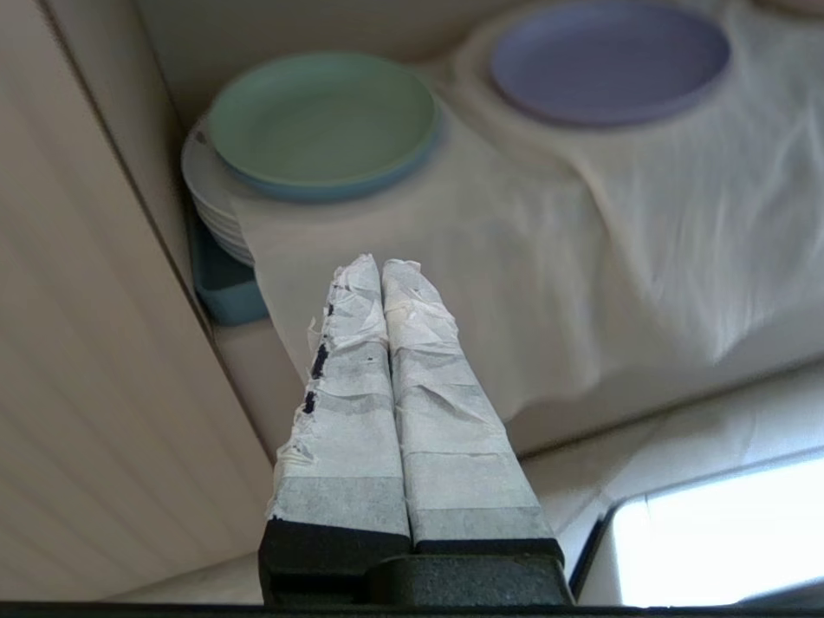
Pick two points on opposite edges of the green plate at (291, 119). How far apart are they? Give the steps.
Real size: about 19.7 cm
Edge pixels: (208, 119), (437, 119)
Size in the image = 437 - 208 = 229 px
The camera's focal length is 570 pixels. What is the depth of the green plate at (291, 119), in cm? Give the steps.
Distance from the camera = focal length * real size / size in the image = 570 * 19.7 / 229 = 49.0 cm
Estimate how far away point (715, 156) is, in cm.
46.1
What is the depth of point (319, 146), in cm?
48.6
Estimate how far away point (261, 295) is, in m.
0.435
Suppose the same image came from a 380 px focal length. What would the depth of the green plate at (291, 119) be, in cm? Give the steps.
Distance from the camera = focal length * real size / size in the image = 380 * 19.7 / 229 = 32.7 cm
